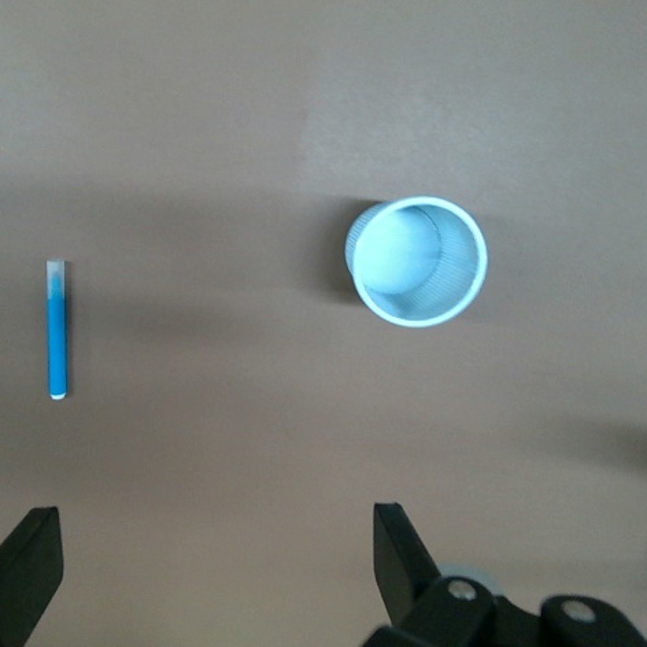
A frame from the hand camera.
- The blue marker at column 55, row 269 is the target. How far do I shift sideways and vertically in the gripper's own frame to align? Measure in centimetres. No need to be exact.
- 16 cm to the left and 7 cm up
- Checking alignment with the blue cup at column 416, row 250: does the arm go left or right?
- right
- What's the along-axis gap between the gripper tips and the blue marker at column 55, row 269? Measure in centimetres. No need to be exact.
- 32 cm
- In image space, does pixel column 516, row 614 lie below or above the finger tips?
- below
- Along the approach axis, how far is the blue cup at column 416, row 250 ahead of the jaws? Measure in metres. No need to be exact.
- 0.30 m
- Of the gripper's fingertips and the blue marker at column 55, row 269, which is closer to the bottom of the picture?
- the gripper's fingertips
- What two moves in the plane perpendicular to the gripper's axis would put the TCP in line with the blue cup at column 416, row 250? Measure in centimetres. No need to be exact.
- 15 cm to the right and 9 cm up
